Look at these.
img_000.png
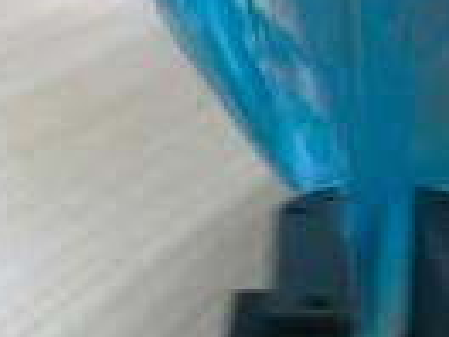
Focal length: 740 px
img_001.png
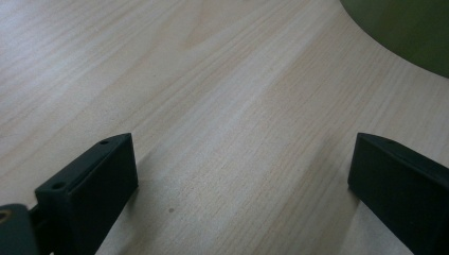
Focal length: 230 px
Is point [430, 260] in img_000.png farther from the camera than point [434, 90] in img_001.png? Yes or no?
no
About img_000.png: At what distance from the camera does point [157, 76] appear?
13.6 inches
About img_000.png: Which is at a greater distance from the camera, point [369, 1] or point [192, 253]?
point [192, 253]
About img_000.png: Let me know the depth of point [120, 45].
14.5 inches
